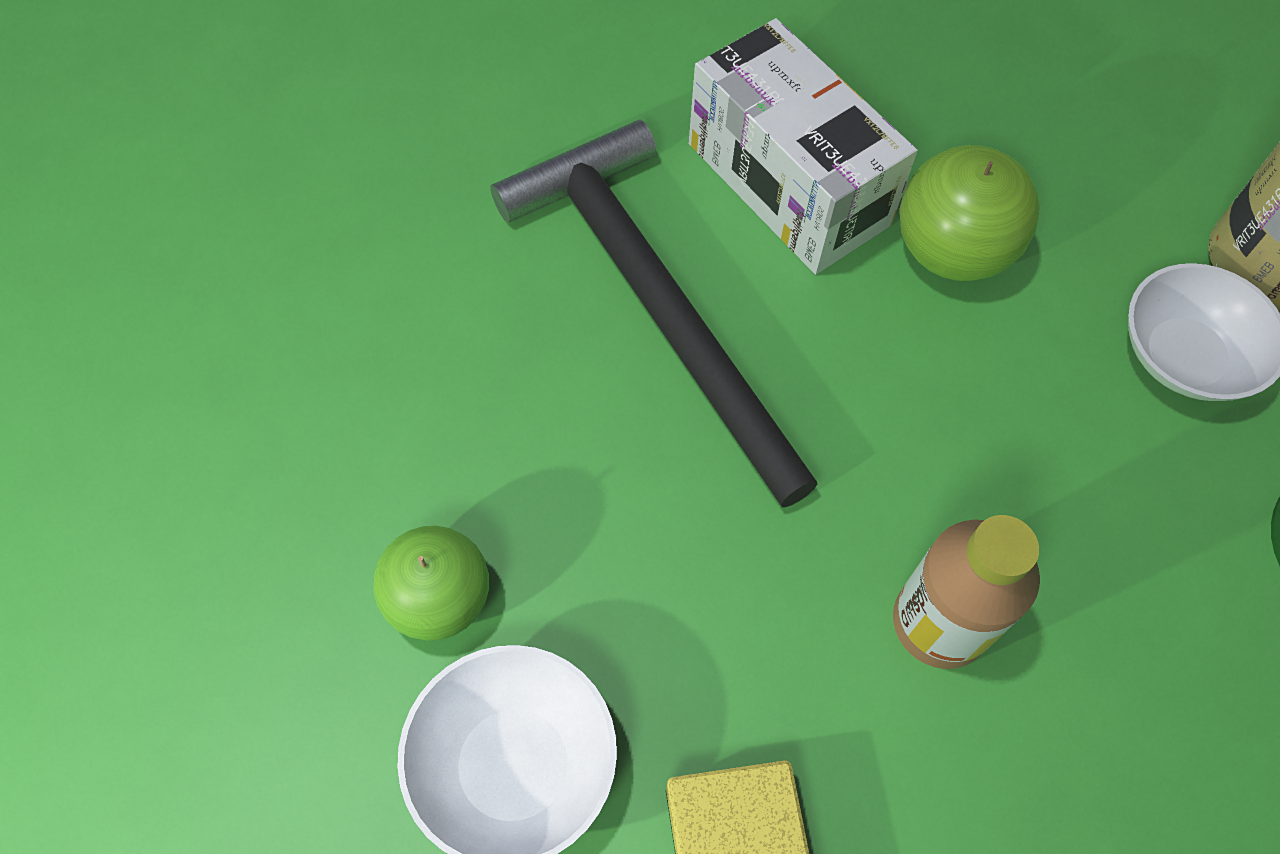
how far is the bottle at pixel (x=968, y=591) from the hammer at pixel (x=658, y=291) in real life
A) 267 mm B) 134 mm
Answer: A
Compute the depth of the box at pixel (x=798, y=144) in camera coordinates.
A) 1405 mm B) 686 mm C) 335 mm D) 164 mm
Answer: B
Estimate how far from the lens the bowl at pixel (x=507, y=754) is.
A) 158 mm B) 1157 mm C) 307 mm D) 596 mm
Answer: D
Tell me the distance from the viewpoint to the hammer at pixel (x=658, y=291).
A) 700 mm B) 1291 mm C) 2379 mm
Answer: A
